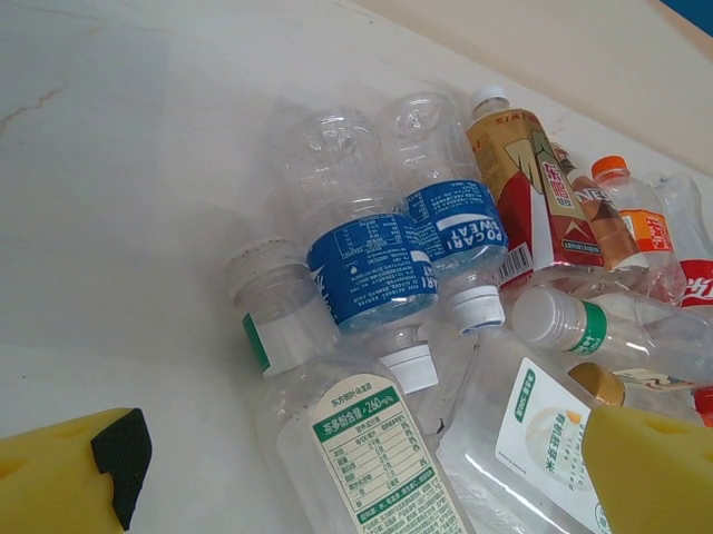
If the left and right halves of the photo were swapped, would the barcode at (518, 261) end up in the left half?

yes

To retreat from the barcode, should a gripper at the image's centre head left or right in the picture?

left

